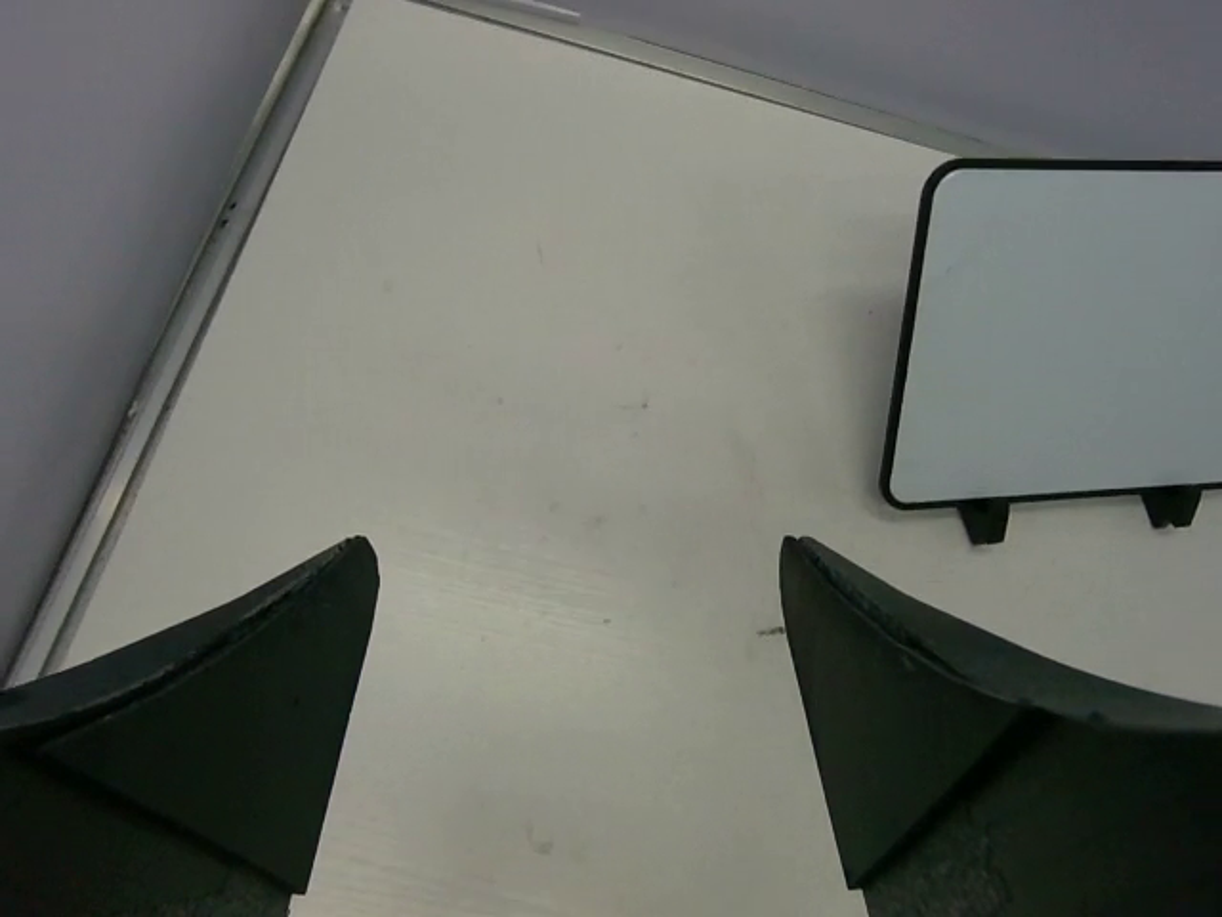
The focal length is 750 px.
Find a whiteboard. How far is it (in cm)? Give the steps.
Pixel: (1058, 371)
Edges: (1052, 163), (1052, 495)
Apparent size = 495 − 163 = 332 px
True size ≈ 20.9 cm
Depth = focal length × true size / apparent size = 750 × 20.9 / 332 = 47.2 cm
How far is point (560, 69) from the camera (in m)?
0.582
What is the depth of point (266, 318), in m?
0.491
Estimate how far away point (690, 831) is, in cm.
42.6
